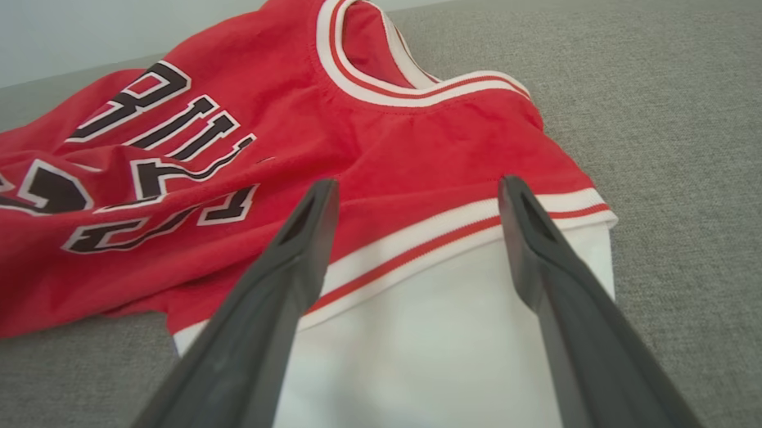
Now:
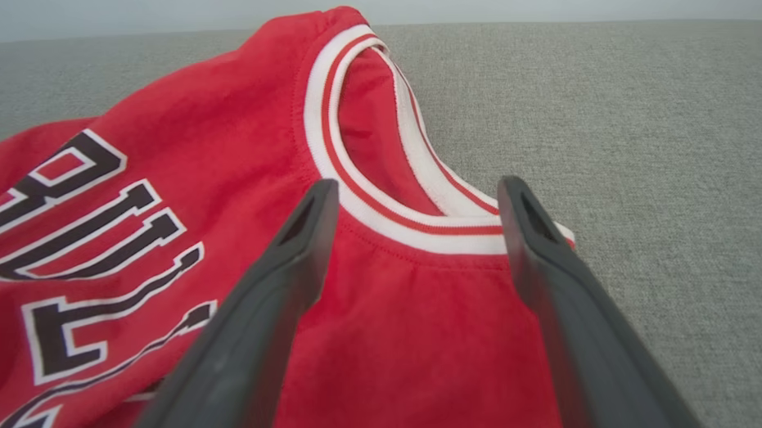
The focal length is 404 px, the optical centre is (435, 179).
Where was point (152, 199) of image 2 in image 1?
[212, 106]
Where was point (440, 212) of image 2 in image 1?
[427, 93]
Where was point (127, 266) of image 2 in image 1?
[200, 152]
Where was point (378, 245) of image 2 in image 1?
[382, 111]
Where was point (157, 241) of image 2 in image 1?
[219, 135]
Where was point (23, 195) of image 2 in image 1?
[119, 105]
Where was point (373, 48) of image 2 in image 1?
[362, 0]
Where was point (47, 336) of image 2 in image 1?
[149, 188]
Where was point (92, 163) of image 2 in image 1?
[167, 82]
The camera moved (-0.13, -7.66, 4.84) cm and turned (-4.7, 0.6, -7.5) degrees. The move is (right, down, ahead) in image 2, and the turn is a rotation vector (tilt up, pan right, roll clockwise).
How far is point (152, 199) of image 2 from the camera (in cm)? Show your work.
Same point in image 1: (212, 106)
Lens distortion: small
With the camera's turn undone = (212, 106) rotated by (4.7, -0.6, 7.5) degrees = (216, 41)
Shift in y = 41 - 199 = -158 px
Pixels from centre = 41 - 179 = -138 px
Depth = (focal length * move down - pixels from centre * move ahead) / shift = (404 * (-7.66) - (-138) * 4.84) / (-158) = (-3094.64 - (-667.92)) / (-158) = -2426.72 / (-158) = 15.4 cm
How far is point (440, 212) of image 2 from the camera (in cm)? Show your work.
Same point in image 1: (427, 93)
Lens distortion: small
With the camera's turn undone = (427, 93) rotated by (4.7, -0.6, 7.5) degrees = (436, 57)
Shift in y = 57 - 212 = -155 px
Pixels from centre = 57 - 179 = -122 px
Depth = (focal length * move down - pixels from centre * move ahead) / shift = (404 * (-7.66) - (-122) * 4.84) / (-155) = (-3094.64 - (-590.48)) / (-155) = -2504.16 / (-155) = 16.2 cm
